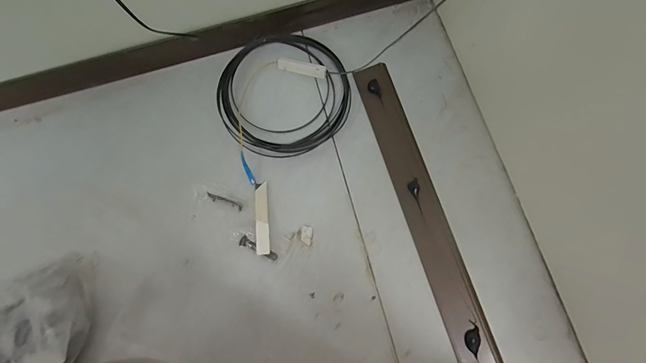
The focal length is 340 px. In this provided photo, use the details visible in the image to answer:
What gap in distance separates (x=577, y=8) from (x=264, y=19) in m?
0.478

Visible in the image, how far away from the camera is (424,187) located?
535mm

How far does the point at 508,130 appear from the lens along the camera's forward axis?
55.1cm

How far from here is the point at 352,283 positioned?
0.512 meters

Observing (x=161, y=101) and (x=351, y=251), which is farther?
(x=161, y=101)

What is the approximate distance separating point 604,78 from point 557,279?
29.6cm

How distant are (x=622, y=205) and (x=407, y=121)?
0.308 metres

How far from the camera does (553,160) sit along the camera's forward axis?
0.516 m

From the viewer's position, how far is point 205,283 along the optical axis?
51.7 centimetres

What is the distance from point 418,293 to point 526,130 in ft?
1.000

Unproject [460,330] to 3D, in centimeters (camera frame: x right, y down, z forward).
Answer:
(19.5, 21.1, 48.7)

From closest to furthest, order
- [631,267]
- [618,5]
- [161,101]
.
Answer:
[631,267] < [618,5] < [161,101]

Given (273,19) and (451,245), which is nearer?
(451,245)

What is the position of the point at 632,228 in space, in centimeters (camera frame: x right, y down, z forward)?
(39.6, 6.1, 44.1)

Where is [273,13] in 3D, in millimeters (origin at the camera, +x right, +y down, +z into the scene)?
(-84, -282, 578)

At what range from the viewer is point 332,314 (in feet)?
1.651

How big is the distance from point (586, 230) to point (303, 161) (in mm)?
417

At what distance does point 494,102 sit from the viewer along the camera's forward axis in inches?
22.06

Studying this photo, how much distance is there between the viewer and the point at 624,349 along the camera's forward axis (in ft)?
1.432

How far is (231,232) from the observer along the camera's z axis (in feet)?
1.742

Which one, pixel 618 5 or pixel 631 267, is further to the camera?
pixel 618 5

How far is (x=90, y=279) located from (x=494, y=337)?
1.993ft

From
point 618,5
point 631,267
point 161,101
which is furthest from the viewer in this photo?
point 161,101
